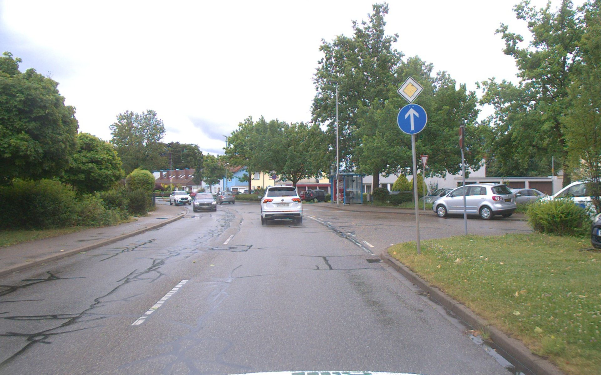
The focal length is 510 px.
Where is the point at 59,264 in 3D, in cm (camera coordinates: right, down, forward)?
(-537, 166, 1105)

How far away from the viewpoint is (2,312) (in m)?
6.34

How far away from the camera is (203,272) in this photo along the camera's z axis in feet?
30.8

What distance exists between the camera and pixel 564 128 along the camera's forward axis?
45.4ft

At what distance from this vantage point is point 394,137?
104ft

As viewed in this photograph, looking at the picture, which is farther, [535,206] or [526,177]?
[526,177]

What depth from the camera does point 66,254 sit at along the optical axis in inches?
499

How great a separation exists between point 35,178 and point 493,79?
2222 cm

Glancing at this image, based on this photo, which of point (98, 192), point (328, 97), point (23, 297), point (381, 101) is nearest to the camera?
point (23, 297)

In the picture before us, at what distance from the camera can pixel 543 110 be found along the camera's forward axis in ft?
81.1

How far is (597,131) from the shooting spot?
12.9 metres

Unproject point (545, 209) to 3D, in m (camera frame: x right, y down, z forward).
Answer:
(6.43, 0.65, 13.53)

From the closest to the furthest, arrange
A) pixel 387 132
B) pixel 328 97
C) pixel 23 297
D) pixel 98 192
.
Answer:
1. pixel 23 297
2. pixel 98 192
3. pixel 387 132
4. pixel 328 97

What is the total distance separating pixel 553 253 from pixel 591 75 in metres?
5.52

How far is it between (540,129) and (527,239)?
1413 centimetres

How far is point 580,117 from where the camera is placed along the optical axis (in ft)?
42.2

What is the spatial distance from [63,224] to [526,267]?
17342mm

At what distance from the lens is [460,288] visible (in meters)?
6.75

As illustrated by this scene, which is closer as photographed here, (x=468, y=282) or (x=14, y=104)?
(x=468, y=282)

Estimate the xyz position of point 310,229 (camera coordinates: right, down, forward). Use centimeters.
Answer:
(21, 159, 1882)

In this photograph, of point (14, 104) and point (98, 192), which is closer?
point (14, 104)

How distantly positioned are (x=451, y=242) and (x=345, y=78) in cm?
3000

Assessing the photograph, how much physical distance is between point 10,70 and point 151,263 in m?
9.15
